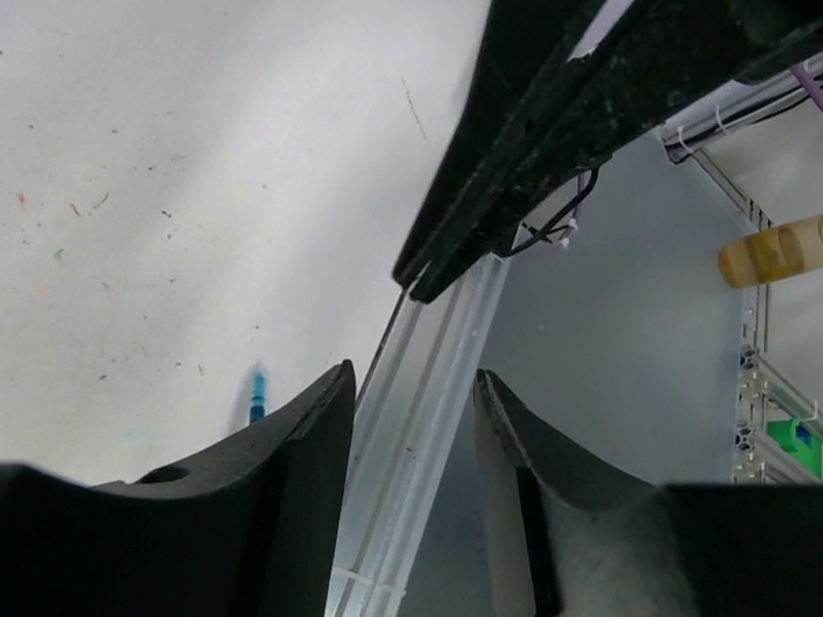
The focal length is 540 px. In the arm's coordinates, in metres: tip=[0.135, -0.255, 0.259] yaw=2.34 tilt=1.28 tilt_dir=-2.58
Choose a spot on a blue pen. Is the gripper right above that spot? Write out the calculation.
Blue pen: at (259, 380)
Spot straight below the gripper: (216, 445)
Error right in the image ~ 0.023 m
Error up in the image ~ 0.046 m
Image right, in the arm's axes = (cos(yaw), sin(yaw)) = (cos(2.34), sin(2.34)) = (-0.696, 0.718)
Image up, in the arm's axes = (-sin(yaw), cos(yaw)) = (-0.718, -0.696)
Move = error right * image right + error up * image up = 0.023 * (-0.696, 0.718) + 0.046 * (-0.718, -0.696) = (-0.049, -0.016) m
New position = tip + move = (0.135, -0.255) + (-0.049, -0.016) = (0.086, -0.271) m
Length of the move = sqrt((-0.049)**2 + (-0.016)**2) = 0.052 m
Lined up (within 0.02 m)? 0.052 >= 0.02, so no
